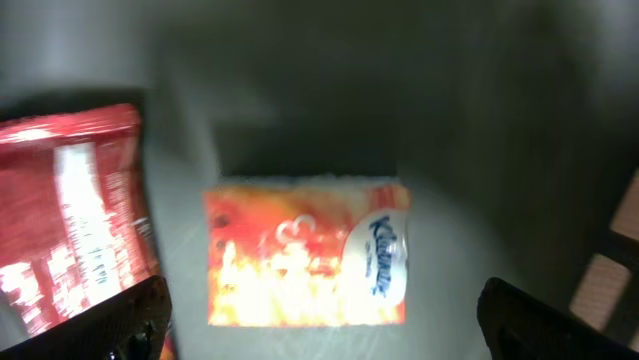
the depth at the spot at (x=284, y=320) in centimeters? 11.8 centimeters
what is distance of the spot at (x=145, y=67) to the camera
Answer in centimeters. 12.1 centimeters
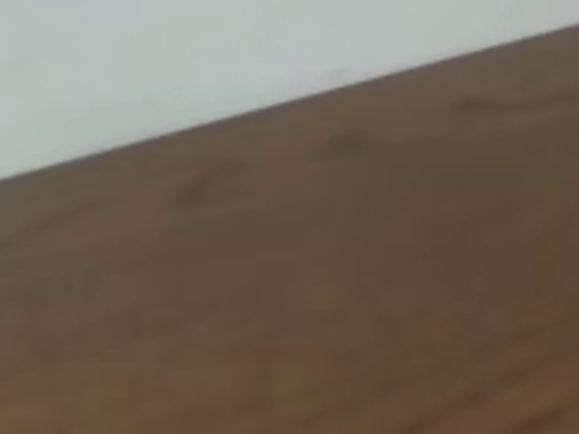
the depth at the spot at (x=227, y=110) in centimeters? 61.4 centimeters
what is distance of the spot at (x=381, y=113) to the camera
Answer in centimeters. 57.2 centimeters
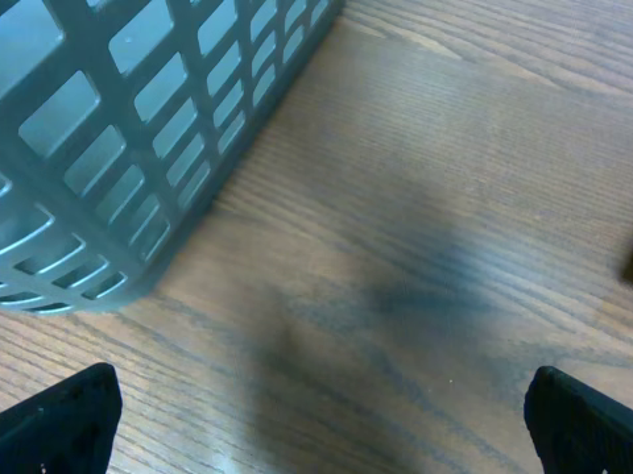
the depth at the spot at (x=587, y=54) in centimeters? 31.6 centimeters
what is distance of the spot at (x=554, y=289) to the camera
Answer in centimeters. 23.8 centimeters
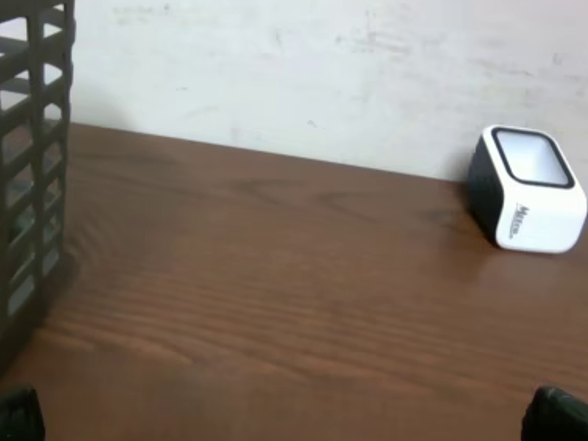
the depth at the spot at (x=448, y=45) in centimeters? 54.9 centimeters
what is distance of the spot at (x=272, y=35) to the camera
Answer in centimeters. 54.8 centimeters
